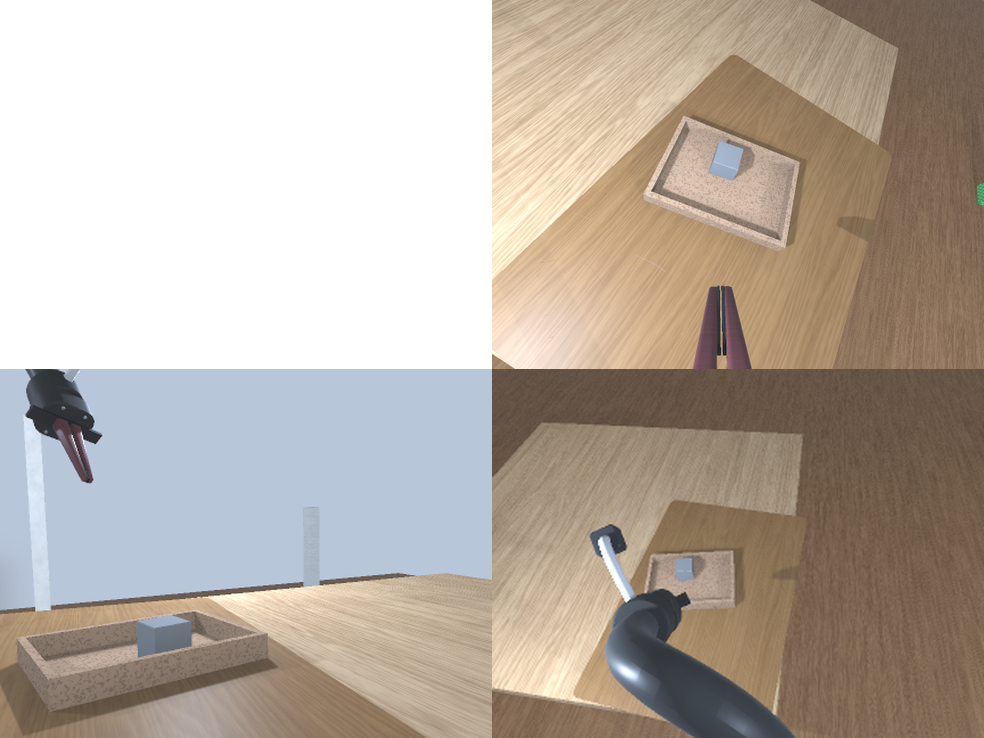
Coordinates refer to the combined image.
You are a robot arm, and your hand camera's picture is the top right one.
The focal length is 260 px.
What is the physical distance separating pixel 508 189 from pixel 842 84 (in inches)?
25.77

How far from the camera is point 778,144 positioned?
0.469 metres

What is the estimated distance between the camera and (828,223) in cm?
43.3

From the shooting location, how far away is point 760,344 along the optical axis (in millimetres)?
337

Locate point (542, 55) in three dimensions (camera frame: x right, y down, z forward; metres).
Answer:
(-0.337, -0.224, 0.404)

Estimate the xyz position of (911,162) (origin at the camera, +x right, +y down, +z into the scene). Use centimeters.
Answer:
(108.7, -14.4, 167.2)

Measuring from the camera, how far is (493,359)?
2.591 feet

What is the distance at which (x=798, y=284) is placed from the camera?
14.94 inches

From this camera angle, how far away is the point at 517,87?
14.57 inches

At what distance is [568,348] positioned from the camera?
0.279 m

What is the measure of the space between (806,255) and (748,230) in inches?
4.17

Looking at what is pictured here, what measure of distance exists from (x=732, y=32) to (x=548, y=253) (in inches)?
21.71

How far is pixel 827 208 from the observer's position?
44.5cm

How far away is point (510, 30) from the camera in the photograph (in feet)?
1.325

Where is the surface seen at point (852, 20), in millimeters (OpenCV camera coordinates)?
(1014, -1448, 2213)

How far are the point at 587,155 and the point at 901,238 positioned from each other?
153.6cm

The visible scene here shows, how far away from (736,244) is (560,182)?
260mm
